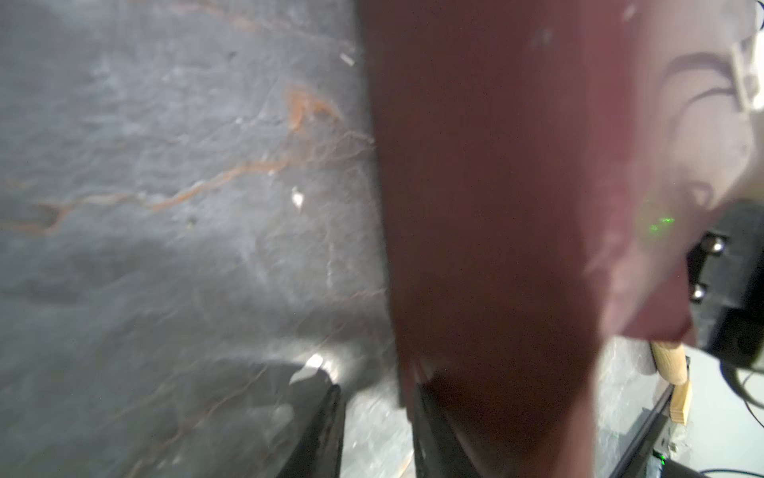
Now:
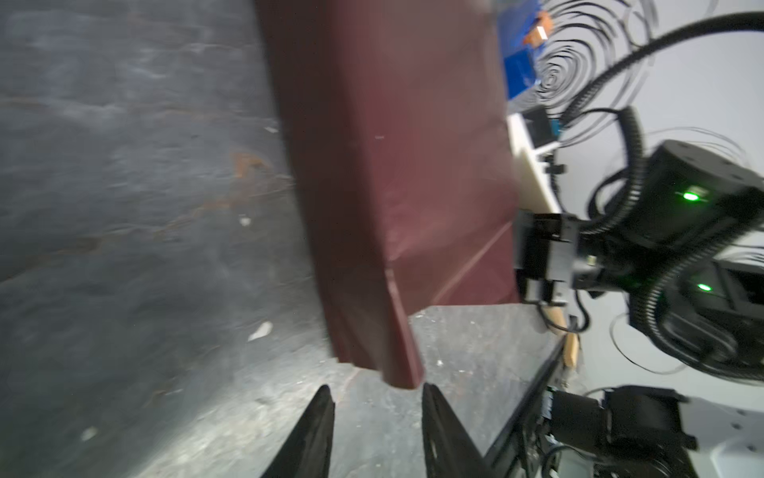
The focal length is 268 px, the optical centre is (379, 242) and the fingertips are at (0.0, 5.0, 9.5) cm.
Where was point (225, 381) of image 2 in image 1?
[250, 445]
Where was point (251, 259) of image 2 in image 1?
[301, 259]
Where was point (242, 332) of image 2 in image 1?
[280, 369]
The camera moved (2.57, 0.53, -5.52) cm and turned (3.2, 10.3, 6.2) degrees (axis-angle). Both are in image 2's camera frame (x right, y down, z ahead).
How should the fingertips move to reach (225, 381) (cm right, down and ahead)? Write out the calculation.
Match in image 1: (250, 445)
Lens distortion: small
With the camera's turn undone = (250, 445) rotated by (-3.2, -10.3, -6.2) degrees = (204, 512)
Shift in y = 512 − 381 = 131 px
Pixels from centre = 512 − 242 = 270 px
Depth = (focal length × move down − pixels from centre × move ahead) ÷ shift = (268 × 0.53 − 270 × (-5.52)) ÷ 131 = (142.04 − (-1490.4)) ÷ 131 = 1632.44 ÷ 131 = 12.5 cm
Right of the camera ≈ -7.2 cm
Down from the camera ≈ 6.1 cm
From the fingertips = (right, down, depth) − fingertips = (-7.2, 6.1, 12.5) − (0.0, 5.0, 9.5) = (-7.2, 1.1, 3.0) cm
Between the fingers? no
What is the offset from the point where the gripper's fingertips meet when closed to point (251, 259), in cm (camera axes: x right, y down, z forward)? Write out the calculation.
Match in image 1: (301, 259)
Lens distortion: small
With the camera's turn undone = (301, 259) rotated by (-3.2, -10.3, -6.2) degrees = (248, 288)
Shift in y = 288 − 259 = 29 px
Pixels from centre = 288 − 242 = 46 px
Depth = (focal length × move down − pixels from centre × move ahead) ÷ shift = (268 × 0.53 − 46 × (-5.52)) ÷ 29 = (142.04 − (-253.92)) ÷ 29 = 395.96 ÷ 29 = 13.7 cm
Right of the camera = (x − centre x) × depth ÷ focal length = (251 − 379) × 13.7 ÷ 268 = -6.5 cm
Down from the camera = (y − centre y) × depth ÷ focal length = (259 − 242) × 13.7 ÷ 268 = 0.9 cm
From the fingertips = (right, down, depth) − fingertips = (-6.5, 0.9, 13.7) − (0.0, 5.0, 9.5) = (-6.5, -4.1, 4.2) cm
Between the fingers? no
